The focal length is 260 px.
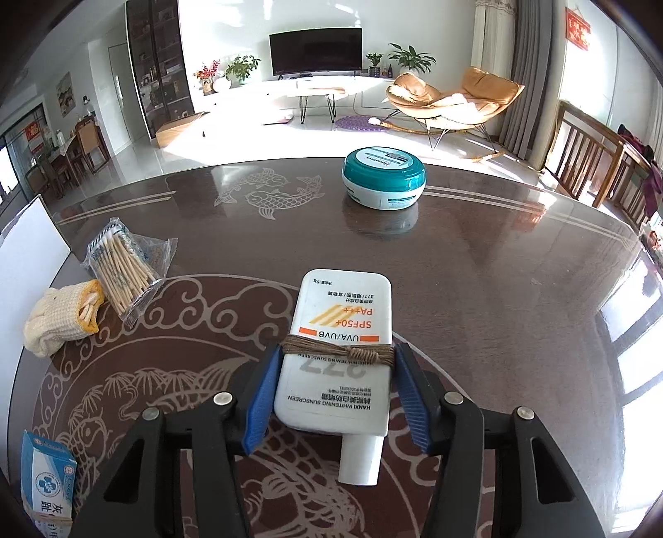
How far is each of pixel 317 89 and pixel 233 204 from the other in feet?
7.511

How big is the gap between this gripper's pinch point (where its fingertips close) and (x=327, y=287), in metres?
0.036

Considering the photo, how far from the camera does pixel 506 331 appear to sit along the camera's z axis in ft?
0.436

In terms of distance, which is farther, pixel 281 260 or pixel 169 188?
pixel 169 188

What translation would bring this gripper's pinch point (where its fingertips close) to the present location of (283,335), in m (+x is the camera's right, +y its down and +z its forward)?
(-0.030, -0.008, 0.008)

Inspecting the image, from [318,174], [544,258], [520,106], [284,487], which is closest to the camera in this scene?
[284,487]

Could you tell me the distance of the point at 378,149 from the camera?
208 millimetres

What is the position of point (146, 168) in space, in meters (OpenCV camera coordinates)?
(-1.853, -1.139, 1.804)

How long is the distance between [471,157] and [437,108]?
0.603 m

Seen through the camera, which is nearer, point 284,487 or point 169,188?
point 284,487

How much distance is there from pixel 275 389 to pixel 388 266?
10.8 centimetres

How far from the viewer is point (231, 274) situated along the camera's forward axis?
16.6 centimetres

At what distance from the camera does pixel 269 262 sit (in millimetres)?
172

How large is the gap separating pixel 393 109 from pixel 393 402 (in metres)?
2.604

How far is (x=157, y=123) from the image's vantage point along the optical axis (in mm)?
2080

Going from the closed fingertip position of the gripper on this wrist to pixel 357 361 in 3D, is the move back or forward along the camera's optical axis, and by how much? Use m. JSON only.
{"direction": "back", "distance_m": 0.026}

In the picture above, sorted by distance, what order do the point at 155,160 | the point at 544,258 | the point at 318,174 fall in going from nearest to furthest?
1. the point at 544,258
2. the point at 318,174
3. the point at 155,160

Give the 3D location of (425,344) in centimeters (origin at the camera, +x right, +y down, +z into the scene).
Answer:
(4.9, 3.3, 13.2)

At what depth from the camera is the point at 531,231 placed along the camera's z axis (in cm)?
19.5

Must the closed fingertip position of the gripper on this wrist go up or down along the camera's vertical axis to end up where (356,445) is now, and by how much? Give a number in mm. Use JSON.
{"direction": "down", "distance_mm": 28}

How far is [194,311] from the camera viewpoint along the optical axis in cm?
14.8

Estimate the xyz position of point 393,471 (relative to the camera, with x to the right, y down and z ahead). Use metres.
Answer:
(0.026, 0.085, 0.091)

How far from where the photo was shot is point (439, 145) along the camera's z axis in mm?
1583

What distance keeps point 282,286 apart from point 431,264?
0.102m

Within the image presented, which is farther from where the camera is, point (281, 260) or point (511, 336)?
point (281, 260)

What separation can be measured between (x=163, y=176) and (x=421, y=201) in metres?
0.360

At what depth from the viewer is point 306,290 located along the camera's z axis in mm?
128
